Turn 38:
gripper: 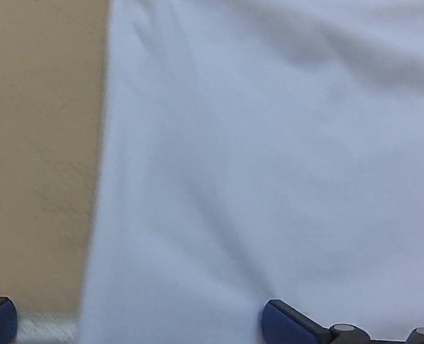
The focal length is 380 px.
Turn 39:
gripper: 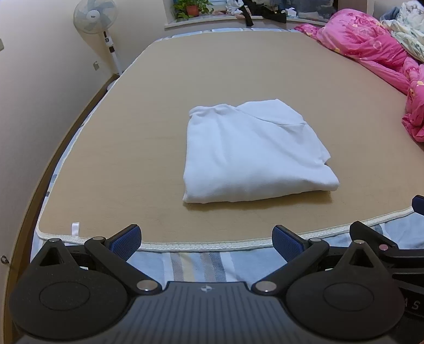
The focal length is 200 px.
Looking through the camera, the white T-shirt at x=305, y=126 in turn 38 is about 22.7 cm away.
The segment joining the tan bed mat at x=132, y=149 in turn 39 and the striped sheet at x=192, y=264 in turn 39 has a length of 31.7 cm.
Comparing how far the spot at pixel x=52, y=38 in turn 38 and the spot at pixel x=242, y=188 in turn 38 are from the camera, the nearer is the spot at pixel x=242, y=188 in turn 38.
